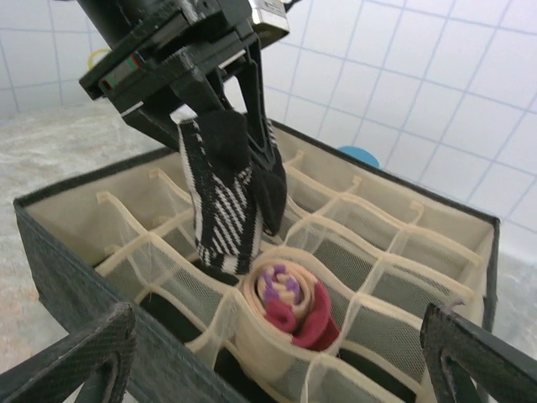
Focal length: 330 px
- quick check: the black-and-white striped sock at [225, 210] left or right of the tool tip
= left
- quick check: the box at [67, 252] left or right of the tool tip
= left
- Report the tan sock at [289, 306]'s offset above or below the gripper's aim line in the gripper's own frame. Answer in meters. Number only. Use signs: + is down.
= 0.085
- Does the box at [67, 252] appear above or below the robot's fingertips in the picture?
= above
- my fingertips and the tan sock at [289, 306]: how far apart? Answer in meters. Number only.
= 0.128
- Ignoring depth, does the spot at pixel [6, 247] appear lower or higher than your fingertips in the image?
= higher
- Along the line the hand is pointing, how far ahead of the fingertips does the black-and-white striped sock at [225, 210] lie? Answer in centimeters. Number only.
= 9.8
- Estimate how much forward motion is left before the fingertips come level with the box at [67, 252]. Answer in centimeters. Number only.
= 10.2
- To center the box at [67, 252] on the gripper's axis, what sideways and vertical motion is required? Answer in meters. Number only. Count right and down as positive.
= [-0.134, 0.047]
